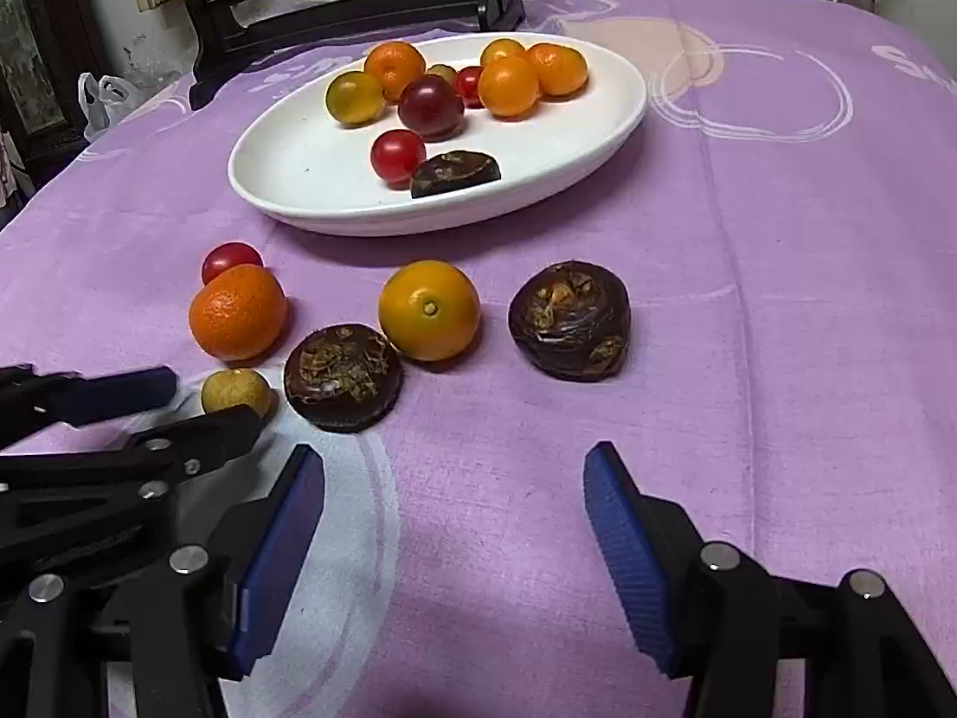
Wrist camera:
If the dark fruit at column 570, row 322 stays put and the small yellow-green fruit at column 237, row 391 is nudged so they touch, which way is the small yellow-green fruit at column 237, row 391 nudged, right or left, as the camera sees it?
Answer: right
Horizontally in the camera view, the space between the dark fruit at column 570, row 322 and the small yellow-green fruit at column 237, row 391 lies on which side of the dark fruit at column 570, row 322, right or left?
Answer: left
